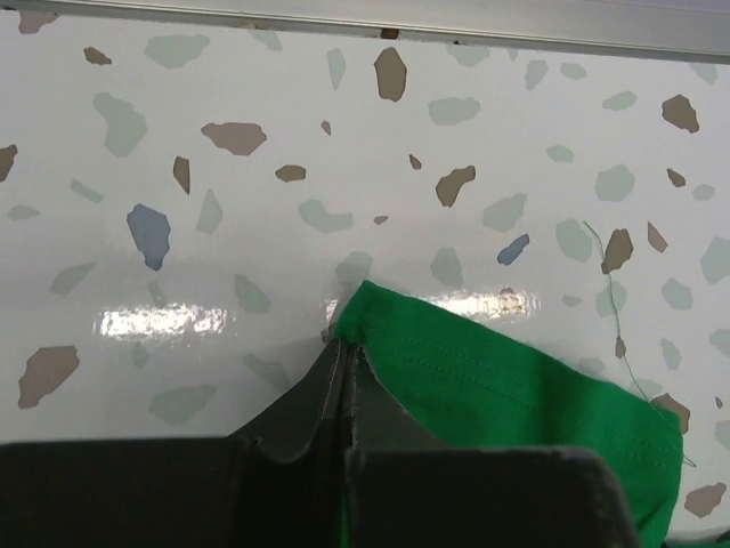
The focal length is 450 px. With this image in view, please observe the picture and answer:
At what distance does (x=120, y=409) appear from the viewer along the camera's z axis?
0.463 feet

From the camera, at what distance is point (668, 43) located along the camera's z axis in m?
0.194

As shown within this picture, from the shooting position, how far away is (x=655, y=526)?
168 millimetres

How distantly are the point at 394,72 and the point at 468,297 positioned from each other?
0.088m

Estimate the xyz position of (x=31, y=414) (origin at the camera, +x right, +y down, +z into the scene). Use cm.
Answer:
(-10.6, 4.3, 13.6)

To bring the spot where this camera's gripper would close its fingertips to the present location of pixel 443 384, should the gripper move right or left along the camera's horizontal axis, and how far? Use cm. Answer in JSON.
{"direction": "right", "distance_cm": 3.3}

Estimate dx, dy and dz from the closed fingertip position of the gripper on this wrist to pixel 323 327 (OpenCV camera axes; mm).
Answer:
(-9, -7, 7)

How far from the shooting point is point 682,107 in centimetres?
18.9

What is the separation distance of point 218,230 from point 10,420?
0.085 metres

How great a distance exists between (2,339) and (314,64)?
0.446ft

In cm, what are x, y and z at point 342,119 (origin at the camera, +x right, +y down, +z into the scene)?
(-1.1, -5.7, 16.0)

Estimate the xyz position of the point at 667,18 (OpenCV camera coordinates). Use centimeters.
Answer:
(13.1, -11.5, 19.6)

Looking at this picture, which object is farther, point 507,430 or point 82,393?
point 507,430

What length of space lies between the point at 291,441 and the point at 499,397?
107 millimetres

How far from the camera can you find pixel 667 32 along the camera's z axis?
7.67 inches

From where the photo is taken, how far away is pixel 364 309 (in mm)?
156

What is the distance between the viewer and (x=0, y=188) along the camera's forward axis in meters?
0.138

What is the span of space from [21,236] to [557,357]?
19.0 centimetres

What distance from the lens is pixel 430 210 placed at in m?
0.165

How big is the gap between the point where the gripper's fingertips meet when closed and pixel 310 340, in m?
0.015

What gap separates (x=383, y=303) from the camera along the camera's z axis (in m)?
0.157

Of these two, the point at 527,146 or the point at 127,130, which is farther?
the point at 527,146

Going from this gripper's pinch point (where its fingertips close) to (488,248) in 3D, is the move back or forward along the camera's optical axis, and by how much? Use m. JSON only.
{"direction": "forward", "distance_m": 0.020}

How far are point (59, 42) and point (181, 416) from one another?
128 mm

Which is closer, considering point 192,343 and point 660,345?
point 192,343
